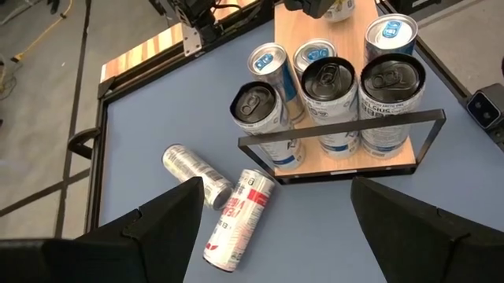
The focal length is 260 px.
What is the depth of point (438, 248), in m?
0.062
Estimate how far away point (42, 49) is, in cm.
322.0
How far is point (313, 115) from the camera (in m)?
0.279
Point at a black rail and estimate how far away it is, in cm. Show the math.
Position in the image: (339, 125)
Endpoints: (238, 142), (441, 113)
Size in the image = sqrt((441 - 238)^2 + (142 - 113)^2) = 205 px
Physical size ≈ 19.6 cm
Distance from the camera = focal length * physical size / size in the image = 260 * 19.6 / 205 = 24.9 cm
